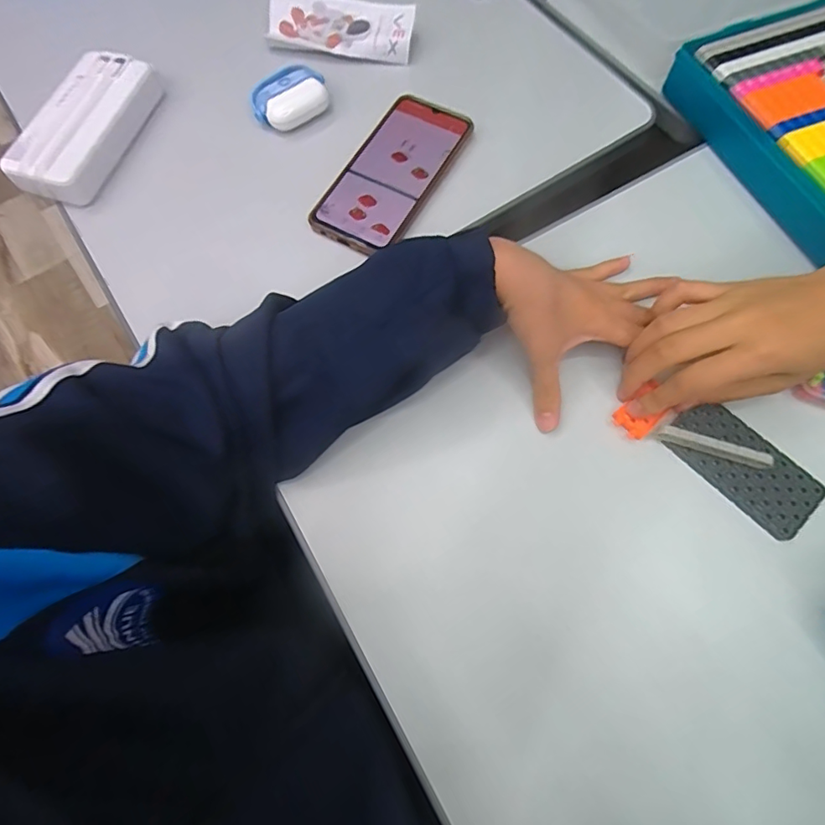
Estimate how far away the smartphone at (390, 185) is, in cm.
42.5
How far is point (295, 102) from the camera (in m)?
0.430
